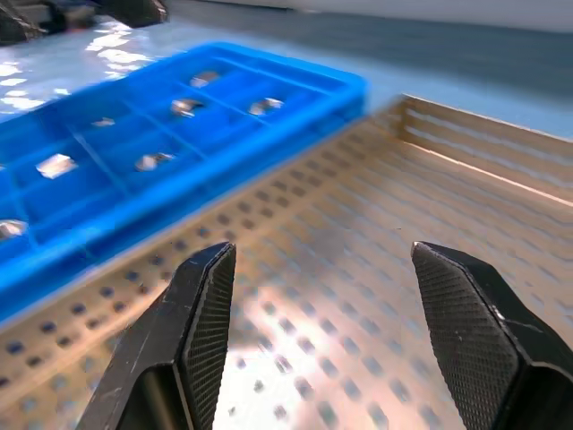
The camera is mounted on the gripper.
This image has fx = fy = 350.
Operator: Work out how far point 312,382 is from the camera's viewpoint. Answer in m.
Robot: 0.160
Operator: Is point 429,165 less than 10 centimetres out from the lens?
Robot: nope
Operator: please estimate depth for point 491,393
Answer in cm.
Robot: 6.4
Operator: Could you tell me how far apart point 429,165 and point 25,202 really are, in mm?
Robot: 293
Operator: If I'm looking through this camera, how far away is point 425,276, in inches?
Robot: 3.7
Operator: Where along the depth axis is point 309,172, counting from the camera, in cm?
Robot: 24.1
